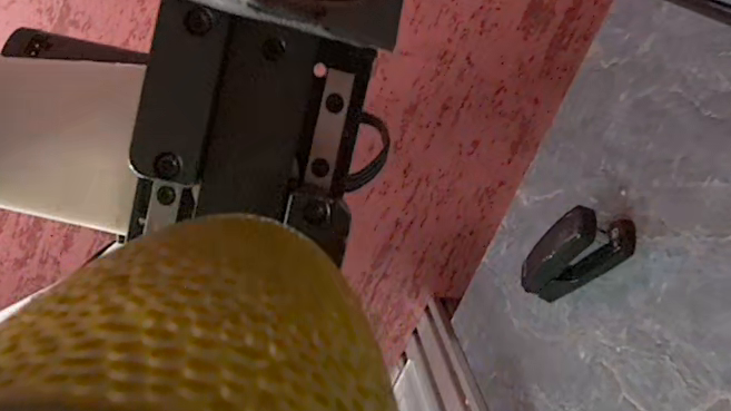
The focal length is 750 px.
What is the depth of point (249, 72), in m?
0.226
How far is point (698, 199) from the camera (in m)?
0.518
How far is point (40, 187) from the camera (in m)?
0.228
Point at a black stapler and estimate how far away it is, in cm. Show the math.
Position in the image: (574, 252)
Endpoints: (520, 281), (625, 219)
Apparent size = √((625 - 520)² + (281 - 219)²) = 122 px
True size ≈ 9.7 cm
Depth = focal length · true size / apparent size = 750 · 9.7 / 122 = 59.6 cm
